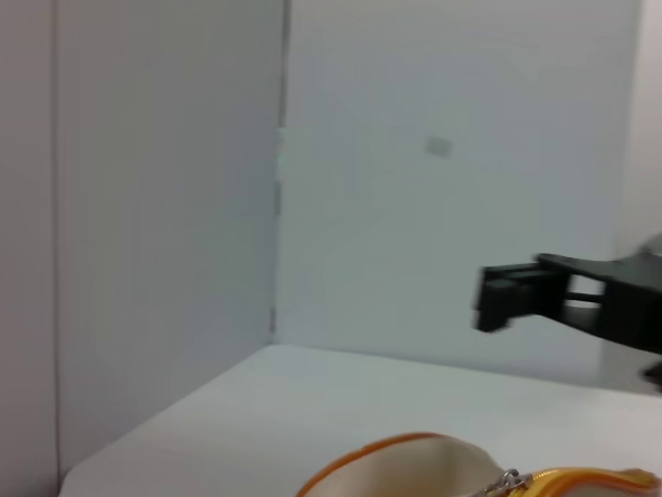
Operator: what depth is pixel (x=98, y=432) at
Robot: Maybe 22.2 in.
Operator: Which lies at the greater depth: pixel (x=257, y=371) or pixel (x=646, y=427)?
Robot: Probably pixel (x=257, y=371).
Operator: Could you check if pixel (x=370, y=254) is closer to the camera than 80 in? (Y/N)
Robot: Y
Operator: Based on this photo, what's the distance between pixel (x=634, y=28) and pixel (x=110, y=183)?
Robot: That's roughly 22.0 in.
